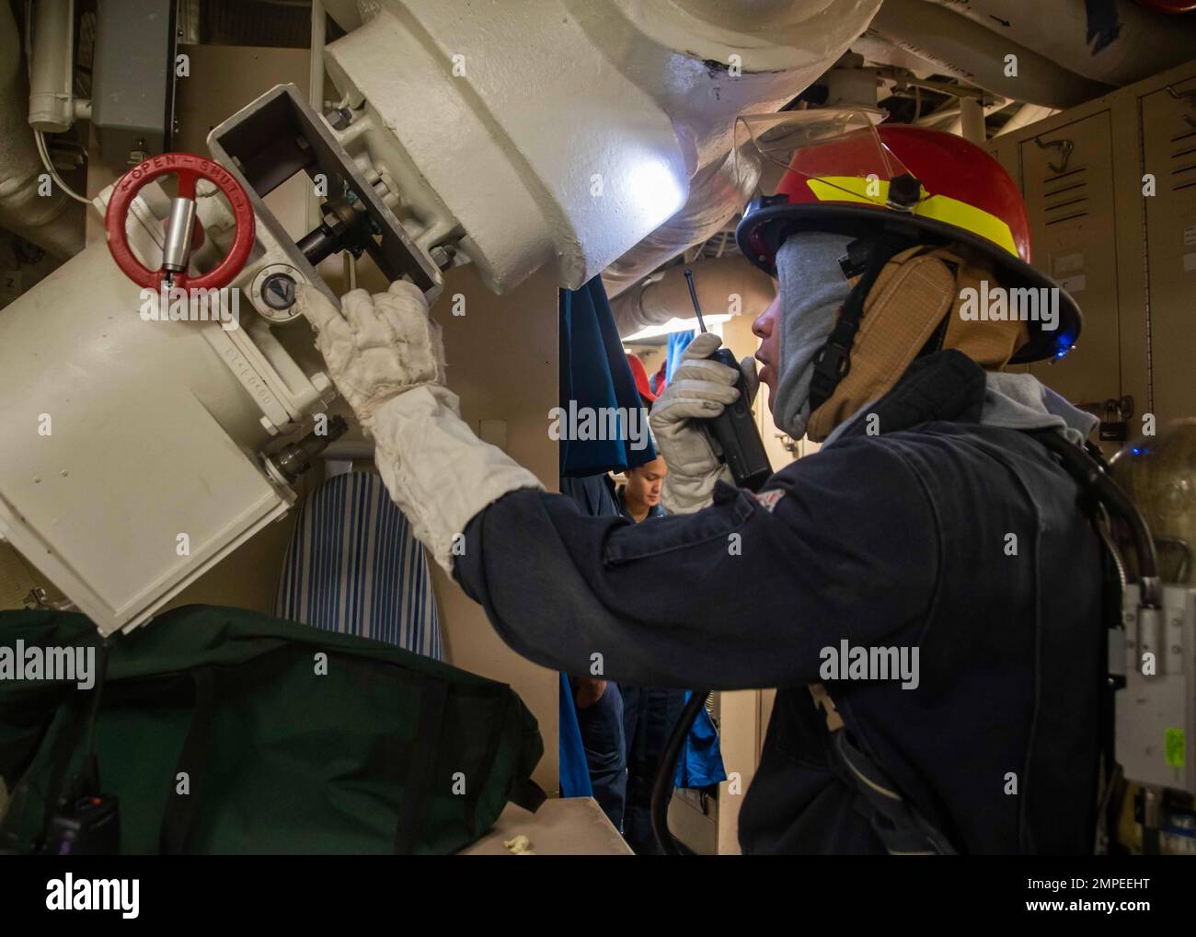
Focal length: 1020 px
The red firefighter helmet at (901, 192) measures 0.229 m across.
The distance from the camera to the clear face shield is 1.147 m.
The red valve handwheel has a width of 0.128 m.
The black cable at (670, 769) appears at a camera distance of 1.157 m.
At full length, the red firefighter helmet at (901, 192) measures close to 0.419 m.
